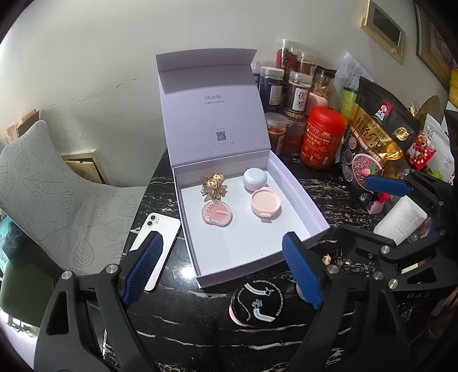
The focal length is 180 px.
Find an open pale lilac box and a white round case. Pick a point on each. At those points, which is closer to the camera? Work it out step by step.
Open pale lilac box: pixel (249, 246), depth ≈ 28.4 cm
White round case: pixel (255, 178), depth ≈ 34.9 cm
Comparison: 28.4 < 34.9
Closer: open pale lilac box
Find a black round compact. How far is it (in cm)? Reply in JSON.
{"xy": [256, 305], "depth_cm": 17.3}
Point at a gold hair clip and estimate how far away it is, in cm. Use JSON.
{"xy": [213, 184], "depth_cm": 33.3}
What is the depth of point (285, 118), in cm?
38.2
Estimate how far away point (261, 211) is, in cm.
31.2
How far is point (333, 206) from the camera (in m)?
0.345
